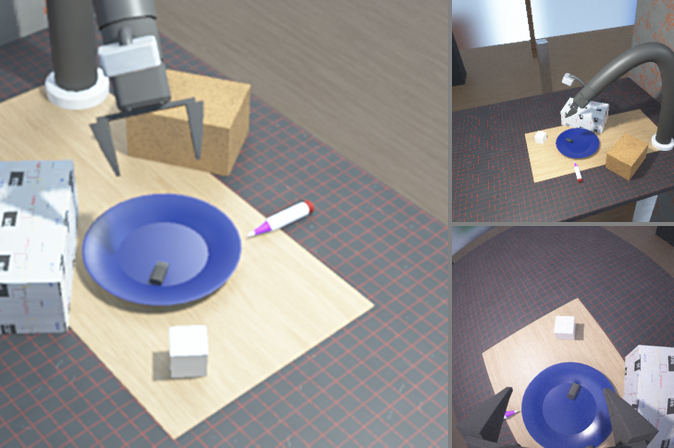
Query: distance camera the plug seen at x=573, y=391
In mm, please. No need to be exact.
Result: about 258 mm
Query: What is the direct line distance between the plug seen at x=573, y=391 and the box seen at x=664, y=392 (mm)? No need to be exact.
Result: about 164 mm
Query: what is distance of point x=606, y=338 to the camera
In mm, please. No need to be exact.
Result: about 304 mm
Query: Need the farther of the block seen at x=564, y=328 and the box seen at x=664, y=392 from the camera.
Result: the block
Query: Between the plate seen at x=564, y=413 and the block seen at x=564, y=328, how far is it (mm)? No need to be exact.
Result: about 172 mm
Query: Determine whether the plate seen at x=564, y=413 or point x=484, y=325 is closer to the camera.
Result: the plate seen at x=564, y=413
Query: Depth comparison between point x=509, y=292 and point x=648, y=255: which is farther?
Result: point x=648, y=255
